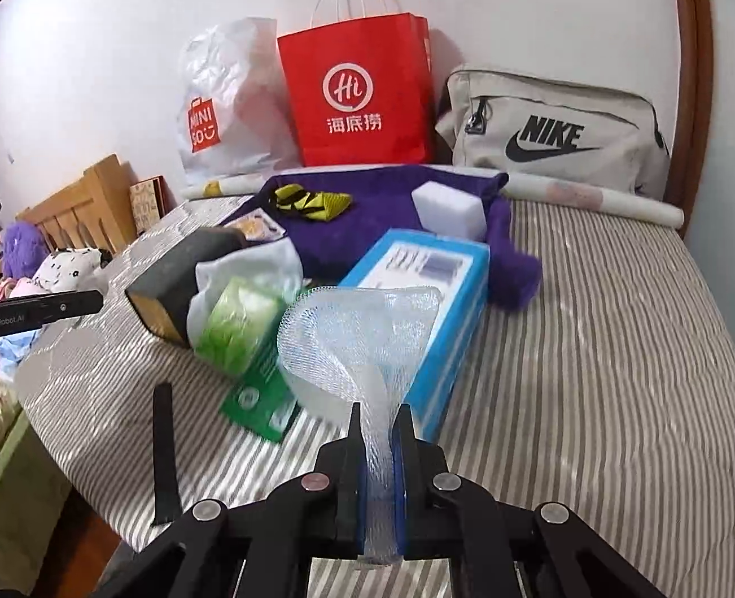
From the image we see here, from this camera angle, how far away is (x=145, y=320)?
0.305 metres

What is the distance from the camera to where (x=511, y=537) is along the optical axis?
56 mm

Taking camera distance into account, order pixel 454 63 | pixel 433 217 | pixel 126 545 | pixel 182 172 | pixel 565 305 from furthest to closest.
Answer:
pixel 182 172
pixel 454 63
pixel 433 217
pixel 565 305
pixel 126 545

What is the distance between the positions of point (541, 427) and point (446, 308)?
0.333 ft

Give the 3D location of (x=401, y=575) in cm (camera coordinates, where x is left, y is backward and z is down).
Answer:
(-1.6, -14.1, 14.5)

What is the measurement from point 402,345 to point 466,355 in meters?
0.139

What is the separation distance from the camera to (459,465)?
185 millimetres

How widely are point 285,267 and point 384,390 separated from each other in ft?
0.655

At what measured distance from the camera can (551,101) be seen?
0.389 meters

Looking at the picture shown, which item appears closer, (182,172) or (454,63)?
(454,63)

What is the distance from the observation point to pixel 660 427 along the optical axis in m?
0.170

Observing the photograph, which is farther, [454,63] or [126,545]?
[454,63]

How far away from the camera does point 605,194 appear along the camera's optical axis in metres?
0.383

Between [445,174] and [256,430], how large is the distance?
38.4 cm

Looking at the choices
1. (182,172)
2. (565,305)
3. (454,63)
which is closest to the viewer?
(565,305)

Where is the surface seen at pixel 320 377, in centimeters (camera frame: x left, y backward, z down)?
(1.8, -12.9, 3.0)

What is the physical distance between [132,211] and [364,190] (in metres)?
0.880

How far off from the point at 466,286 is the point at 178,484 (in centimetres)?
24.2

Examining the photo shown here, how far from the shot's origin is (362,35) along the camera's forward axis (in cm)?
42.4

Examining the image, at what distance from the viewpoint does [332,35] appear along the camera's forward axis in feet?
1.421

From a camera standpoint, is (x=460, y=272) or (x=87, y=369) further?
(x=87, y=369)

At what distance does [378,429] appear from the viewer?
0.107 m

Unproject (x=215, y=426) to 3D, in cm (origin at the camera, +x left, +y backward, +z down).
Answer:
(11.4, -22.9, 9.3)
